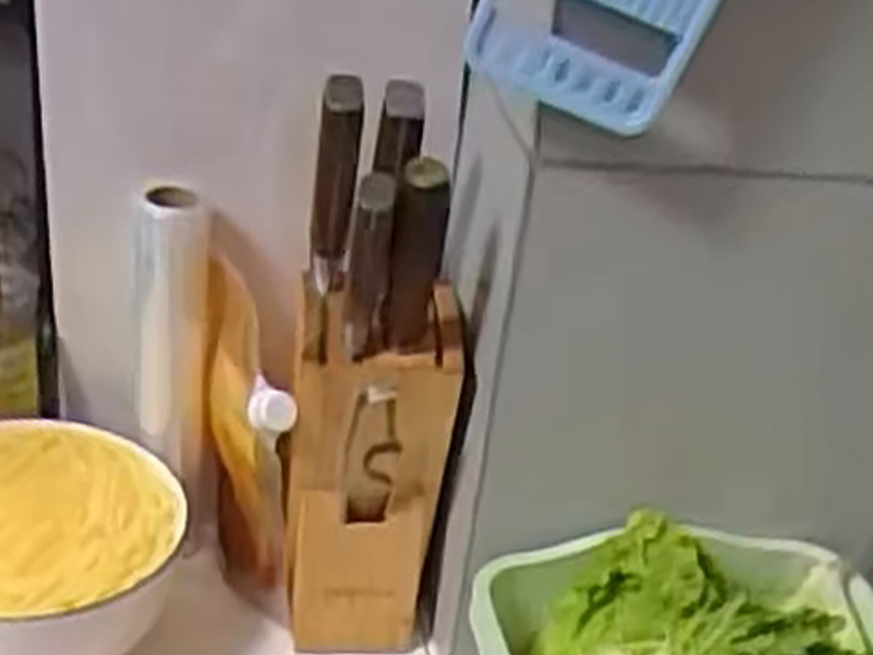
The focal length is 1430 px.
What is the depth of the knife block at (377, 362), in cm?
83.8
